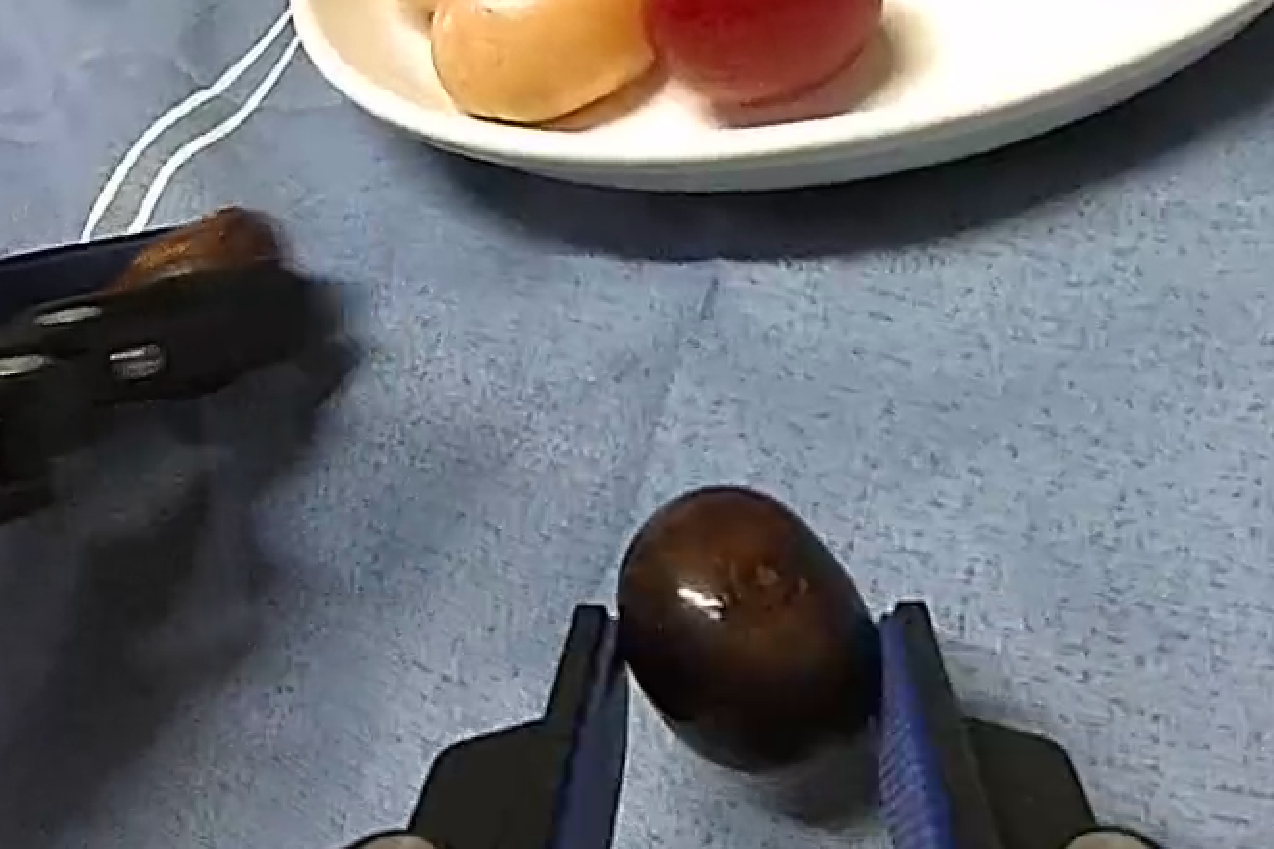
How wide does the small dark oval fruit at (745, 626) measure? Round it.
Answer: roughly 2 centimetres
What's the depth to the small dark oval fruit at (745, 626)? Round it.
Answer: It's 11 centimetres away.
